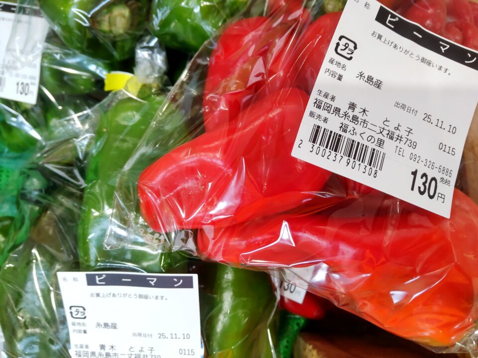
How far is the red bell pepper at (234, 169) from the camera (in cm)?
13.0
